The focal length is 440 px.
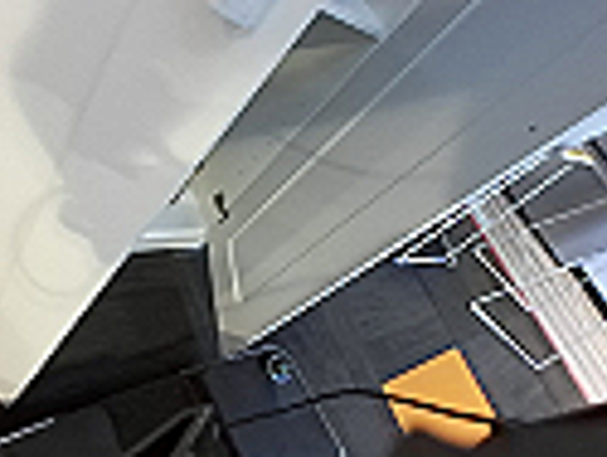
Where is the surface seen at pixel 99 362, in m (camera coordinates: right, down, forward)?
(-0.473, 0.310, 0.966)

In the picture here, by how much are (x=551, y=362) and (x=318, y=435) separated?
2.038 meters

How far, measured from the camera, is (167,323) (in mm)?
1142

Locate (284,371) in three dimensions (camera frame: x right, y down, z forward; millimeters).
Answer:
(-43, 310, 936)

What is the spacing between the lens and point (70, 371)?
91.1cm

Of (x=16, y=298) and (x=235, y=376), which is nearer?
(x=16, y=298)

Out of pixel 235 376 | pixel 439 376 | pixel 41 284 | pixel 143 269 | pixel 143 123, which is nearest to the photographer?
pixel 143 123

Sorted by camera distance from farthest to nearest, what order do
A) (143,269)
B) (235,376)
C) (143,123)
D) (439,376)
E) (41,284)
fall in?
(439,376) → (143,269) → (235,376) → (41,284) → (143,123)

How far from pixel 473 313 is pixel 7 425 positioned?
1.983 metres

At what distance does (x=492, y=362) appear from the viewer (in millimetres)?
2054

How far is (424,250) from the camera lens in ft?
7.370

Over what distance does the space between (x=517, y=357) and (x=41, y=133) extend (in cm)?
235.0

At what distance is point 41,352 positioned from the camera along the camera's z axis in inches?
23.55

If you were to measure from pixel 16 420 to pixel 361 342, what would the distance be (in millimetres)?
1071

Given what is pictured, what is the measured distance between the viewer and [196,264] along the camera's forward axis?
4.326 ft

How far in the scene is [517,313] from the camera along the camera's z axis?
2491 millimetres

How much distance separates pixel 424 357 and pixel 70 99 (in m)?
1.637

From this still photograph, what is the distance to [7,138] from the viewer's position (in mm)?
442

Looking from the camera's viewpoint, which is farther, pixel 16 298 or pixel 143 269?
pixel 143 269

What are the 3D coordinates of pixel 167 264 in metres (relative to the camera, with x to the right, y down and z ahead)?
(-0.398, 0.106, 1.244)

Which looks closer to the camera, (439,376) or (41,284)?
(41,284)

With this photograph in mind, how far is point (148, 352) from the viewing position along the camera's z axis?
1.059 m

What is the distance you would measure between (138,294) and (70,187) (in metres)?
0.761
